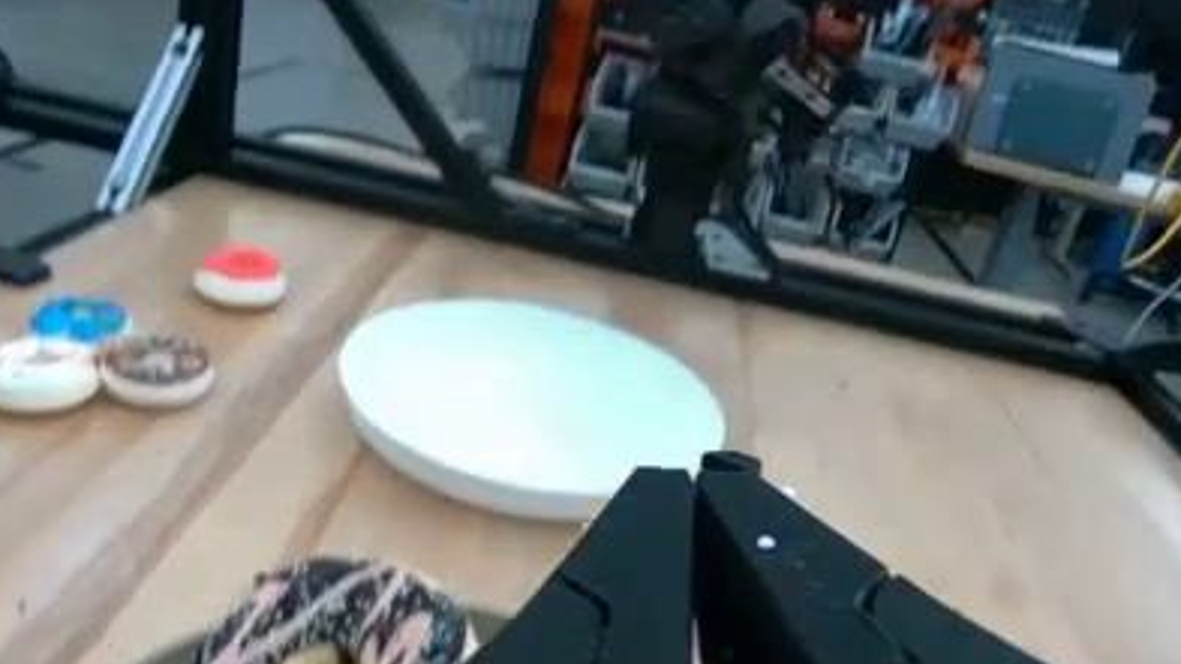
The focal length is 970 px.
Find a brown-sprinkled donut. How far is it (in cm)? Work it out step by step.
Location: (326, 626)
Edge pixels: (217, 623), (473, 623)
Size in pixels = 473 - 217 = 256 px
Physical size ≈ 7.2 cm
Depth = focal length * physical size / size in pixels = 970 * 7.2 / 256 = 27.3 cm
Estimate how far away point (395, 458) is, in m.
0.417
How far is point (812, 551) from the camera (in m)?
0.079
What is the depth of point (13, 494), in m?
0.357
